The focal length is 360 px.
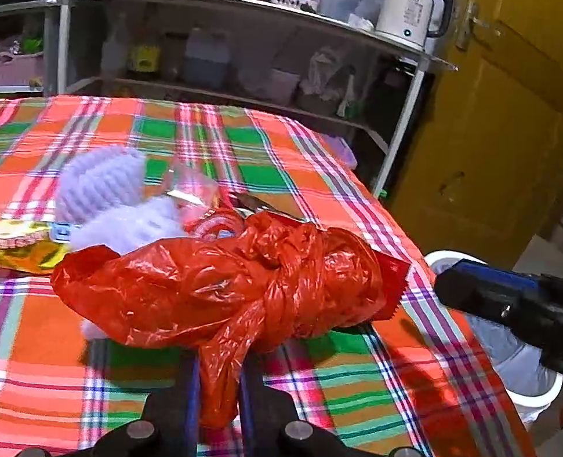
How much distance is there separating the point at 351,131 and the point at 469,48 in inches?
23.18

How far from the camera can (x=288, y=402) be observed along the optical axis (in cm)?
8.7

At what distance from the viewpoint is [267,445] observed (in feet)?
0.234

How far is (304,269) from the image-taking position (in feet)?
0.421

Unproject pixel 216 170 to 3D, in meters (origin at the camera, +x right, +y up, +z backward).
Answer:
(-0.064, 0.059, -0.352)

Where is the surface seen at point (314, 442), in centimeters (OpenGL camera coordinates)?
(0.9, -4.8, -7.0)

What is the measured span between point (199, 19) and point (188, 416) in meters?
1.295

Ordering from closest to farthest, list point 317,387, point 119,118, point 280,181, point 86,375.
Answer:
1. point 86,375
2. point 317,387
3. point 280,181
4. point 119,118

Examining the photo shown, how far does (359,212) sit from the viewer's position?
35.7 centimetres

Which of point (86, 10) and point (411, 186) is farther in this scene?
point (411, 186)

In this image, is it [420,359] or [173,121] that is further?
[173,121]

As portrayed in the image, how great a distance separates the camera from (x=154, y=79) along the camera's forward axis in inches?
45.15

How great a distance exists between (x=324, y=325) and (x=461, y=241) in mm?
1463

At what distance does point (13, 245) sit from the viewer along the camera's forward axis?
0.151 metres

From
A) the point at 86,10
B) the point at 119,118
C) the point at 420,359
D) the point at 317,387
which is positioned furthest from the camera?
the point at 86,10

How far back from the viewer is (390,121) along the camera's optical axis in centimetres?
120.4

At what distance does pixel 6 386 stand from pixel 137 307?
0.093 metres

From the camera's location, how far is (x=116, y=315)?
0.104 metres

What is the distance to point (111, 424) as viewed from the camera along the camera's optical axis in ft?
0.407

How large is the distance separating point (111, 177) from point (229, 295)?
0.134 m

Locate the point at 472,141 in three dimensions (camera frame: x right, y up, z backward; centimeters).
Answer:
(70.9, 33.1, -114.7)

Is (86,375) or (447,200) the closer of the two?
(86,375)

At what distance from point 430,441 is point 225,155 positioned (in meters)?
0.336
